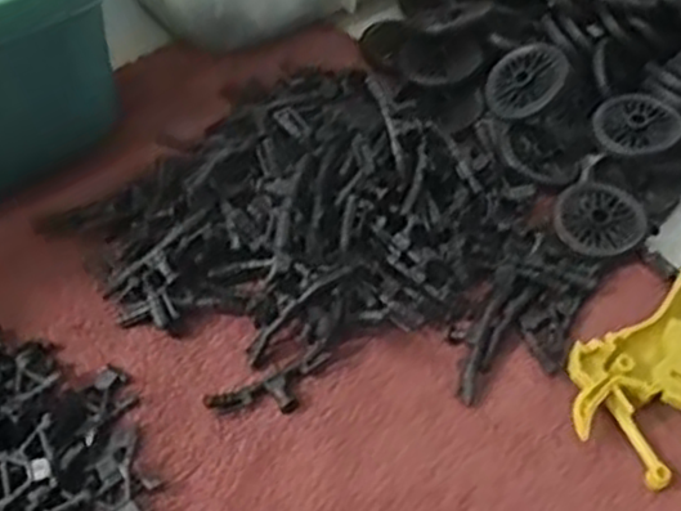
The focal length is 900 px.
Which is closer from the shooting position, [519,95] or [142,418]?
[142,418]

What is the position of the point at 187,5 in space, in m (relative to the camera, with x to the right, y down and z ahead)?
(-0.068, -0.110, 0.401)

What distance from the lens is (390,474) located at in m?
0.298

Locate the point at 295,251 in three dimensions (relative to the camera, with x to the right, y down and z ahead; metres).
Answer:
(-0.016, -0.001, 0.327)

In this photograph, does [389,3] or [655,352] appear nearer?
[655,352]

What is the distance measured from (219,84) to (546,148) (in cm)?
14.8

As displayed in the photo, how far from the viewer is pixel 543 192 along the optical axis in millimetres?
372

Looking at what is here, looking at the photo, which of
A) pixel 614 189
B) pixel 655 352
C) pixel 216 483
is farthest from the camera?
pixel 614 189

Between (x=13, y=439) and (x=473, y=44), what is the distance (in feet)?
0.842

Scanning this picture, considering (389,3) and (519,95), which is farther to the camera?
(389,3)

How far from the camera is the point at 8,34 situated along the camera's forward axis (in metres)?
0.303

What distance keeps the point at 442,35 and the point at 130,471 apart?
0.779 feet

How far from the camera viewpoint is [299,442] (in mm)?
303

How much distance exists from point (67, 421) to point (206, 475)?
0.164 ft

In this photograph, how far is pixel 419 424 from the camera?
0.311 metres

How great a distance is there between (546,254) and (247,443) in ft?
0.447

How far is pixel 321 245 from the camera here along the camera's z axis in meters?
0.334

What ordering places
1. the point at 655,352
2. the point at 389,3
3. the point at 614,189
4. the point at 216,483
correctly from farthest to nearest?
1. the point at 389,3
2. the point at 614,189
3. the point at 655,352
4. the point at 216,483

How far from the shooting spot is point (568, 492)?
296 mm

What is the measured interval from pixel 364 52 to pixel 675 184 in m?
0.156

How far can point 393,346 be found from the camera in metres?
0.329

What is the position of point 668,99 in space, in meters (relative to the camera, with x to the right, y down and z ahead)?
(0.144, -0.068, 0.391)

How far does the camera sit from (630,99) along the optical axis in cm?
38.9
